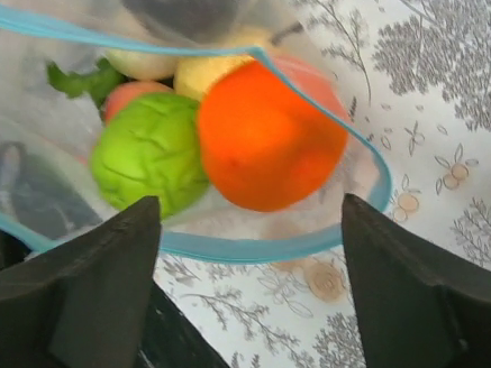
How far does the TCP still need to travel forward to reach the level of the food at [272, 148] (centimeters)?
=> roughly 4.5 centimeters
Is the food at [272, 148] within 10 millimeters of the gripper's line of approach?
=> no
